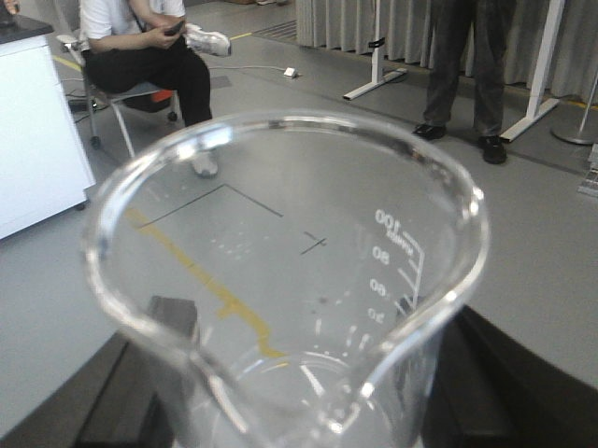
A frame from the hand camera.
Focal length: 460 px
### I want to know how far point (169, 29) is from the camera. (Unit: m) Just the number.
1.972

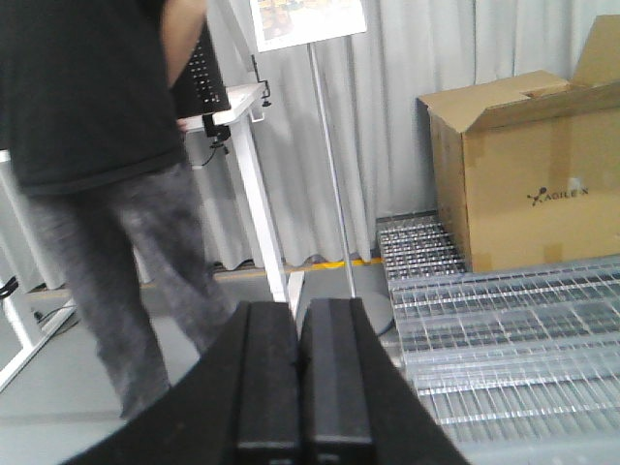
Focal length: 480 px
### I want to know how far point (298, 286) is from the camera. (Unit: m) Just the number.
1.950

